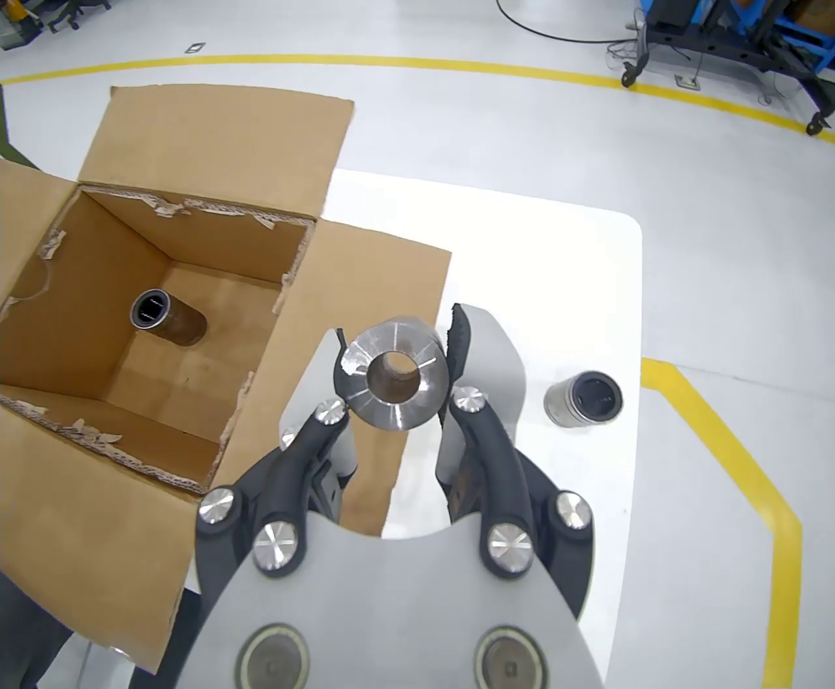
> Which of the two, the shiny metal sleeve near x=398, y=382 or the bearing near x=162, y=317, is further from the camera?
the bearing
> Measure the width of the bearing near x=162, y=317 from the image. Use cm.
roughly 4.9 cm
